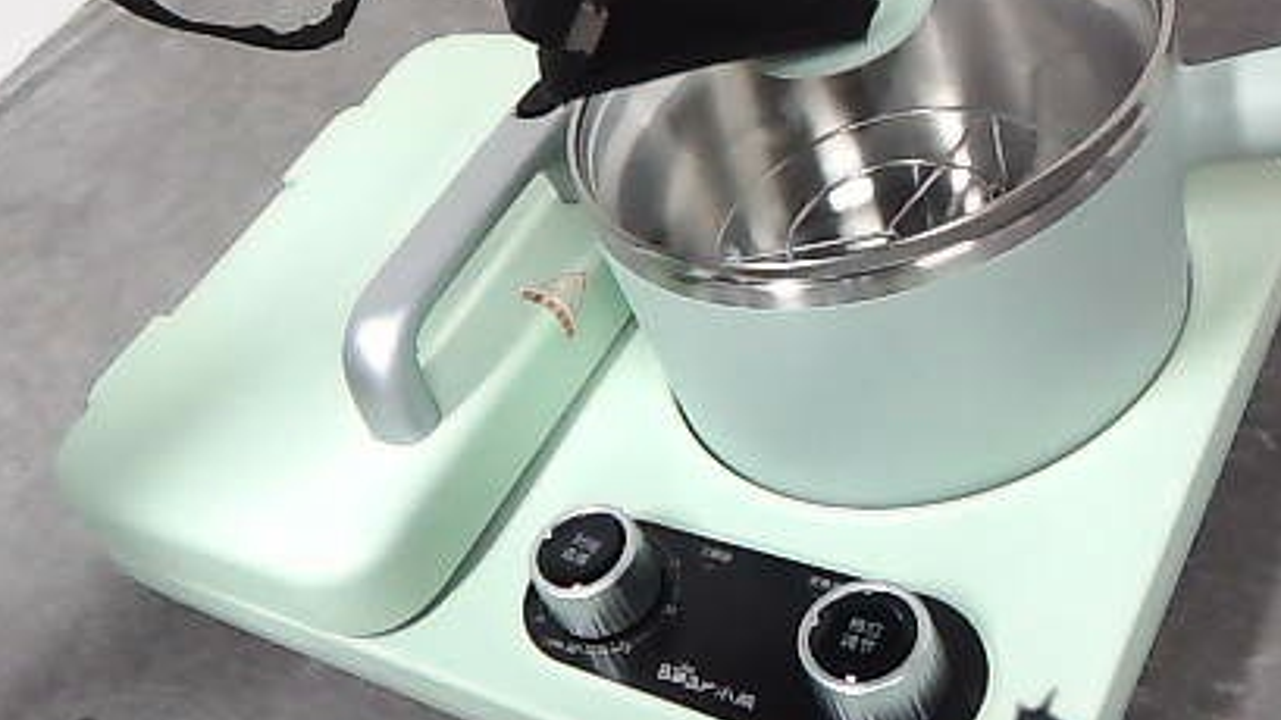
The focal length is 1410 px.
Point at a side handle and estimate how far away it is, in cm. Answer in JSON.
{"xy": [380, 352], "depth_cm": 41.2}
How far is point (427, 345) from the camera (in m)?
0.430
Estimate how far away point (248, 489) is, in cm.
44.4
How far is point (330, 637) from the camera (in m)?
0.434
